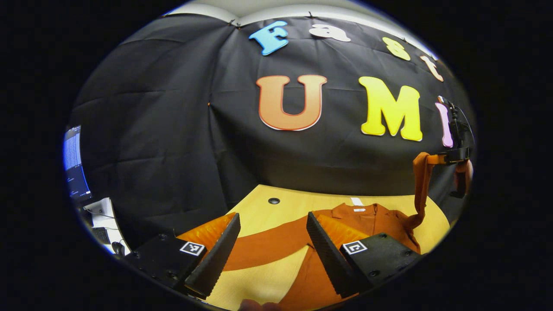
<question>How much larger is the depth of the white tag located at (357, 201) than that of the rust-orange garment located at (371, 222), in millimeters? Roughly is fine.</question>
<answer>166</answer>
<question>How far from the camera would you say pixel (243, 139) is, in millimeters? Roughly is fine.</question>
<answer>626</answer>
<question>What's the distance from my viewpoint to pixel (335, 168), in millimeters? Roughly is fine.</question>
<answer>538</answer>
<question>Camera-to-pixel (340, 129) range, in millimeters? Roughly is fine.</question>
<answer>488</answer>
<question>Can you tell how far pixel (161, 114) is from the camera, in millimeters? Roughly is fine.</question>
<answer>468</answer>
<question>Can you estimate how far the white tag located at (357, 201) is from the rust-orange garment located at (371, 222), in millimeters? Roughly is fine.</question>
<answer>173</answer>
<question>So is pixel (165, 183) further from the camera than 800mm, would you say? Yes or no?</question>
<answer>no</answer>
